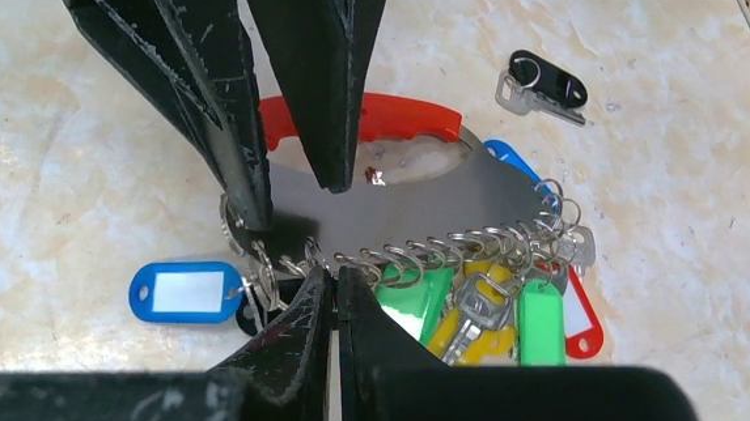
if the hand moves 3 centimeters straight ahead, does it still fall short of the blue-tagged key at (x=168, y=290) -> Nope.
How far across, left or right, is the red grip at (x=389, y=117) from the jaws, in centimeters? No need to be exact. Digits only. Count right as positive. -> 2
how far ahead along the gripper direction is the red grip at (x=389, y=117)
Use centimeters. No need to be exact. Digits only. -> 11
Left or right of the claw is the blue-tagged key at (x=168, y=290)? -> left
